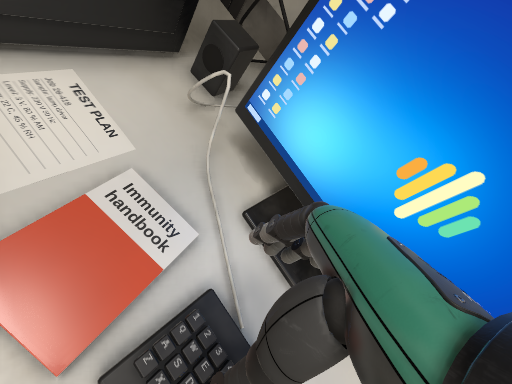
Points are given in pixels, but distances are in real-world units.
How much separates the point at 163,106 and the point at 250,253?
0.904ft

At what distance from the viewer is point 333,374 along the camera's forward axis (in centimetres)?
35.6

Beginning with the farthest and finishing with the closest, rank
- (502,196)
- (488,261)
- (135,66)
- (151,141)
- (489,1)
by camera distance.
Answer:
1. (135,66)
2. (151,141)
3. (488,261)
4. (502,196)
5. (489,1)

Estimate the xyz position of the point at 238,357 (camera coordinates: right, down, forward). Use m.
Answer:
(-0.019, 0.183, 0.287)

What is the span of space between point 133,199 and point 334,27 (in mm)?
298

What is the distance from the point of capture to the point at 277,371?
0.322 feet

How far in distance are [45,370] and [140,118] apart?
312 millimetres

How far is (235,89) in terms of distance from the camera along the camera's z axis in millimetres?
563

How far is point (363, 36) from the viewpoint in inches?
10.46

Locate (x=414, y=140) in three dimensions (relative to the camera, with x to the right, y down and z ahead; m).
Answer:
(0.163, -0.053, 0.268)

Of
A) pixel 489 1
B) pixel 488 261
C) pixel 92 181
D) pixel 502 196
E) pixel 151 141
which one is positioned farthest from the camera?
pixel 151 141

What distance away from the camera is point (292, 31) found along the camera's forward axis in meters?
0.311

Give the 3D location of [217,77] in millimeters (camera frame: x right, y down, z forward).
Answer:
(-71, -210, 477)

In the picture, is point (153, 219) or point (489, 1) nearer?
point (489, 1)

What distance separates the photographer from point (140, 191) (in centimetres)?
31.9

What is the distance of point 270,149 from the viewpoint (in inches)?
15.39

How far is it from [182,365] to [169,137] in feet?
0.985

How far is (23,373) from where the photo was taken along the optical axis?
8.17 inches

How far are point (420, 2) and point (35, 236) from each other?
409 mm

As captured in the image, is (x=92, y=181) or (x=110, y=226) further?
(x=92, y=181)

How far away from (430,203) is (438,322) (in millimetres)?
255

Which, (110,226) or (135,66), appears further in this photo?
(135,66)

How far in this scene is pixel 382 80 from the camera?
0.268 metres
